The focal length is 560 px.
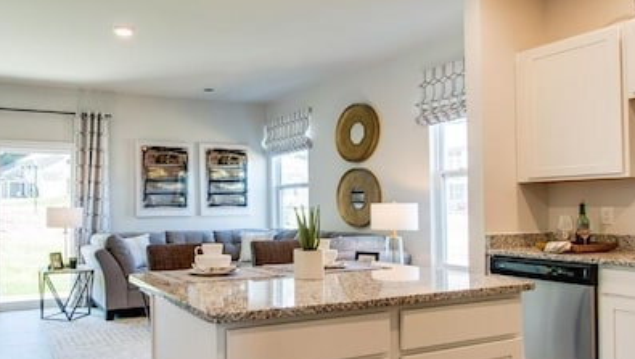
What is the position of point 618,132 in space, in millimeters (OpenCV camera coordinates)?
(1686, -256, 3327)

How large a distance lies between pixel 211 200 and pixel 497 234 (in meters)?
4.57

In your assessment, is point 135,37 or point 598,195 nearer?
point 598,195

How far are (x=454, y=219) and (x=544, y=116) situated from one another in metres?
1.55

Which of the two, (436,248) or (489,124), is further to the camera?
(436,248)

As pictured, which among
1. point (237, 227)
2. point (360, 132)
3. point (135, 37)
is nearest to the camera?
point (135, 37)

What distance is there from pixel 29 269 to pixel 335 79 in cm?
427

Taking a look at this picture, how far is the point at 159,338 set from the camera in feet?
6.50

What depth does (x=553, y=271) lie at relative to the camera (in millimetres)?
3335

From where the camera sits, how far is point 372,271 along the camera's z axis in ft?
8.42

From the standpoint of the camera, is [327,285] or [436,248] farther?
[436,248]

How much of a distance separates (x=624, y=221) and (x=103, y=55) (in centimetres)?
449

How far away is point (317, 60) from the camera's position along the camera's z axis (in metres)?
5.64

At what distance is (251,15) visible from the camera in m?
4.29

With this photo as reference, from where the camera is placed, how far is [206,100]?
7506mm

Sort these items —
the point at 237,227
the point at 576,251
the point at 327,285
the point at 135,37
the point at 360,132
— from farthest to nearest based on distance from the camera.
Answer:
the point at 237,227
the point at 360,132
the point at 135,37
the point at 576,251
the point at 327,285

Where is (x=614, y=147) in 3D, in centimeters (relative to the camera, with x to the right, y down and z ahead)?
(168, -18, 334)

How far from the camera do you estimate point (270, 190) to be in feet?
25.7

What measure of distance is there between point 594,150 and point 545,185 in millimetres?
608

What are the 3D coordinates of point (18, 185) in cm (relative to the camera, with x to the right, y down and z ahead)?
(-355, 7, 632)

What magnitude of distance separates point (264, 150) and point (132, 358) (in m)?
4.19

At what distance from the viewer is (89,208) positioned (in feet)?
21.4

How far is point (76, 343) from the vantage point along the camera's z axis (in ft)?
15.0
